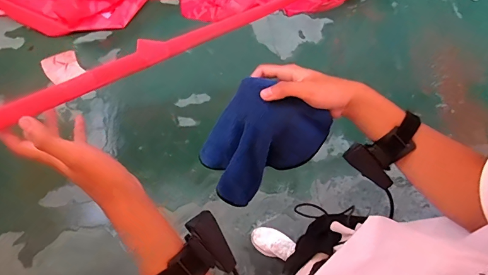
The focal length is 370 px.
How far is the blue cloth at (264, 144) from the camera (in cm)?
53.6
